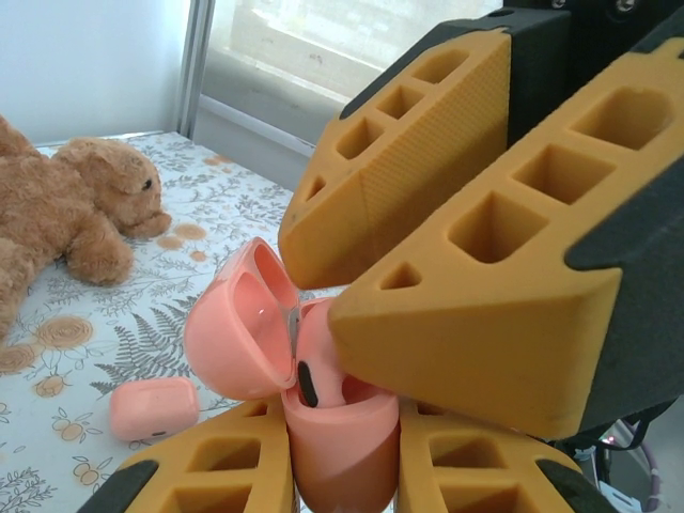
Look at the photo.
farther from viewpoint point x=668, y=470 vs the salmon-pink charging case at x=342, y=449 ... point x=668, y=470
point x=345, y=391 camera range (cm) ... 7.3
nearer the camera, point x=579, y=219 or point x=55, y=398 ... point x=579, y=219
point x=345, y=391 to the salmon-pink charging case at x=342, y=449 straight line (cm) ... 1.0
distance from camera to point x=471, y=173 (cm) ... 9.5
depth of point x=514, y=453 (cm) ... 6.3
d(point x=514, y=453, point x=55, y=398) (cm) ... 33.6
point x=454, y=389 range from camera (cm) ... 6.3
